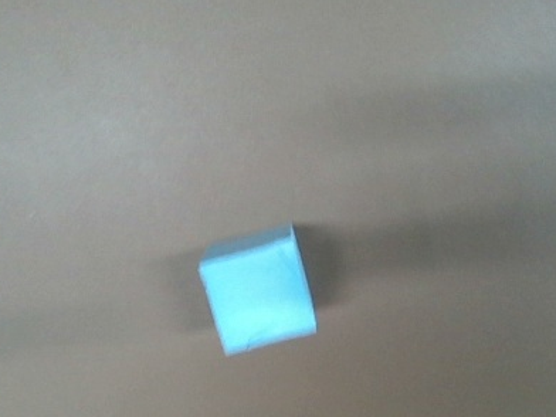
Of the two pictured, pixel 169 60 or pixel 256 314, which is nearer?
pixel 256 314

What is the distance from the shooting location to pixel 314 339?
0.393m

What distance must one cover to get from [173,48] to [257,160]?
0.090 metres

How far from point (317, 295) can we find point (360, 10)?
0.623 ft

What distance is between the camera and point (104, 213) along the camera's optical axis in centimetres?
38.1

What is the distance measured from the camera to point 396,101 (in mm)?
371

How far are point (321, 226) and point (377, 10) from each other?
14.2cm

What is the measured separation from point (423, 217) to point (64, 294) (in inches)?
10.23

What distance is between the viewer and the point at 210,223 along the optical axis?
0.381 metres

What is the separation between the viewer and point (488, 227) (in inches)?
15.04

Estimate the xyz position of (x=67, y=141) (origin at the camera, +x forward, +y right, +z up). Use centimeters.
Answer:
(37.4, -14.3, 4.6)

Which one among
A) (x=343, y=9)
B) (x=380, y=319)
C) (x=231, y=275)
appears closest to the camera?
(x=231, y=275)

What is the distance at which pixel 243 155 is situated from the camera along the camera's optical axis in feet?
1.231

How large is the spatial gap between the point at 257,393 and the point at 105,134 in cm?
21.5

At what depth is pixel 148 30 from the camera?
364 mm

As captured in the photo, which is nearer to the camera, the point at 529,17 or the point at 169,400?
the point at 529,17

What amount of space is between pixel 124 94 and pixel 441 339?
279 millimetres

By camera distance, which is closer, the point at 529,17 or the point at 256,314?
the point at 256,314

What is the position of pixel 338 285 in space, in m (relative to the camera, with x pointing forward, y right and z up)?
(0.388, 0.042, -0.055)

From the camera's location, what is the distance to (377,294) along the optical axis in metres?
0.388

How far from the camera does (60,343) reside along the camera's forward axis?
0.393 meters

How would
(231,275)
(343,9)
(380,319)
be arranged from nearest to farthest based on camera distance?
(231,275)
(343,9)
(380,319)

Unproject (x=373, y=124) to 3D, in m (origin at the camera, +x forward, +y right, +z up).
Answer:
(0.373, 0.063, 0.055)
